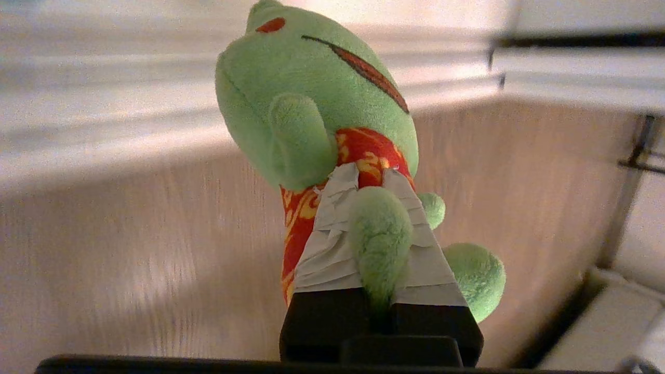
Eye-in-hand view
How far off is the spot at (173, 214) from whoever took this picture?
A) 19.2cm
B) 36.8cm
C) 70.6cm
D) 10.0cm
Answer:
B
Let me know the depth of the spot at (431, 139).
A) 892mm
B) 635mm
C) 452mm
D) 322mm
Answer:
B
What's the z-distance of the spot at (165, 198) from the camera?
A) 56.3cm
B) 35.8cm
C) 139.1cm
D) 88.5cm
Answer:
B
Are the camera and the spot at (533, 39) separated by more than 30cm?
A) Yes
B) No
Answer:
A
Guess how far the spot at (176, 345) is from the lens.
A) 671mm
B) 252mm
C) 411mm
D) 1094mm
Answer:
C
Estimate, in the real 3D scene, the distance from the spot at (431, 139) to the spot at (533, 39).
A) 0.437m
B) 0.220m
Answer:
B
